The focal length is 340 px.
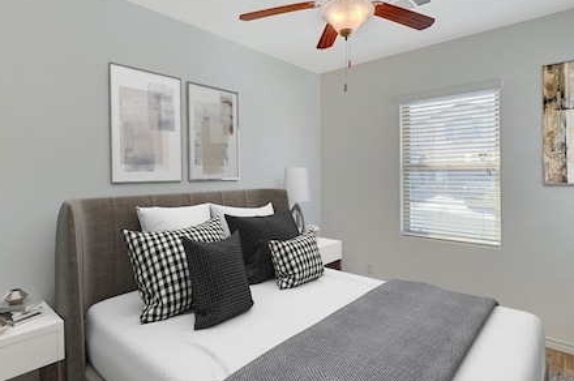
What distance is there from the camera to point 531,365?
1.36m

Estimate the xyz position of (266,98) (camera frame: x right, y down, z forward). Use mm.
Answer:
(-207, -941, 3373)

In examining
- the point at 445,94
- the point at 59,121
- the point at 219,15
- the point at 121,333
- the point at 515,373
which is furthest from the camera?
the point at 445,94

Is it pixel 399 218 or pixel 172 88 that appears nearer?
pixel 172 88

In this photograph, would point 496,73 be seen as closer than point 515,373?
No

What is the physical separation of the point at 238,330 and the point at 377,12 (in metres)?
1.78

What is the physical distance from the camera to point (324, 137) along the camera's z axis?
4.07 m

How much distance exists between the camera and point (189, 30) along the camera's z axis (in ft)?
8.63

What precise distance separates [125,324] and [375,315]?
4.06 feet

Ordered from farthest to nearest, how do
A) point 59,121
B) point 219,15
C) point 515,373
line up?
point 219,15 > point 59,121 > point 515,373

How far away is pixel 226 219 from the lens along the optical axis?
2428 millimetres

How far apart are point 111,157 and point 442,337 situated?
2153 millimetres

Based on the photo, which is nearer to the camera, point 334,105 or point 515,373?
point 515,373

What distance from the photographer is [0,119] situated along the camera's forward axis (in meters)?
1.79

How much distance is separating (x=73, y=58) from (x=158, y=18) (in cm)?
70

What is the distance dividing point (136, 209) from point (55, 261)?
1.71 ft

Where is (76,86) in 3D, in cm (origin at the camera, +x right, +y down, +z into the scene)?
(-131, -65, 205)

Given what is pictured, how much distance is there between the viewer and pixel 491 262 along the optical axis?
298 centimetres

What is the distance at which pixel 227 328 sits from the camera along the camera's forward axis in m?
1.63

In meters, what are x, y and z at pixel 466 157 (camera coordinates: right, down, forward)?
(1.65, -0.31, 3.10)

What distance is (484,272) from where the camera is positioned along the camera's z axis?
3021 mm

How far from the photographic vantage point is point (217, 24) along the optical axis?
264 cm

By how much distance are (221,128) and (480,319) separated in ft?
7.46
